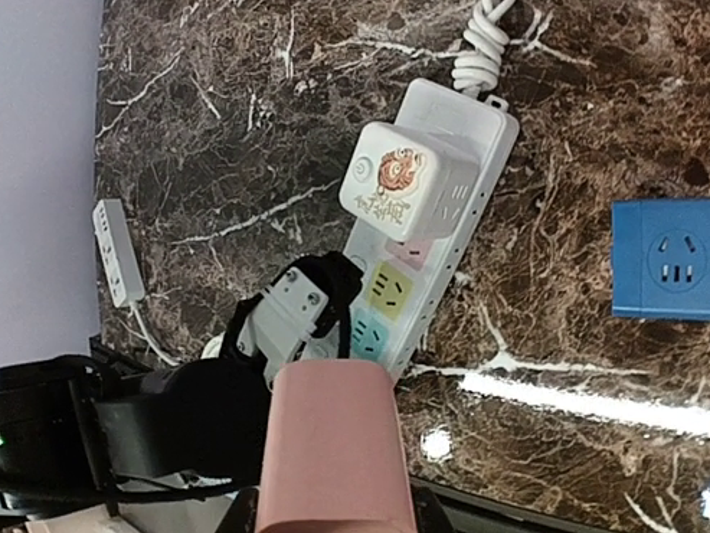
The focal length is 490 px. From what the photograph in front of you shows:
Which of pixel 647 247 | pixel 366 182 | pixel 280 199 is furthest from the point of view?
pixel 280 199

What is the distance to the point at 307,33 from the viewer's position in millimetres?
418

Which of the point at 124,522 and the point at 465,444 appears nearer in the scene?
the point at 465,444

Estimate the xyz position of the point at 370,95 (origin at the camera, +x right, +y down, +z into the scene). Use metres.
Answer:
(0.013, -0.137, 0.382)

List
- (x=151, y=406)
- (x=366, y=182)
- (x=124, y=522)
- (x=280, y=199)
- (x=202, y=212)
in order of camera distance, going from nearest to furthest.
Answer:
(x=151, y=406), (x=366, y=182), (x=280, y=199), (x=202, y=212), (x=124, y=522)

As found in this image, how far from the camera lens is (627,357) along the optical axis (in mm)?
276

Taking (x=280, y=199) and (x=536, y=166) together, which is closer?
(x=536, y=166)

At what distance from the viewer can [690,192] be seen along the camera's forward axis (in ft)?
0.802

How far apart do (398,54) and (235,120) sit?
204 millimetres

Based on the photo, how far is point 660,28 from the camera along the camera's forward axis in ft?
0.789

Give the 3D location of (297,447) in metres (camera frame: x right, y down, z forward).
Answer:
(-0.010, 0.032, 0.083)

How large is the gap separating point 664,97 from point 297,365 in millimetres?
275

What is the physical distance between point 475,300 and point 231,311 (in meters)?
0.281

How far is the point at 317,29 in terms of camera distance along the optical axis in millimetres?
409

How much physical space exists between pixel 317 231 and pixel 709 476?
0.361m

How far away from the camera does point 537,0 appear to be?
288mm

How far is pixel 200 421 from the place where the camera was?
0.204m

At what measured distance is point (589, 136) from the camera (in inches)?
11.04

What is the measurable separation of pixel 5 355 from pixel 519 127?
2.642 feet

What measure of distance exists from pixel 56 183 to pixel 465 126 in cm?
71.8

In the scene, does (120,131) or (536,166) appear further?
(120,131)

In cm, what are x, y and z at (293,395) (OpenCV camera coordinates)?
(-1.2, 2.6, 9.5)

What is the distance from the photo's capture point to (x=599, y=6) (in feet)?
0.861
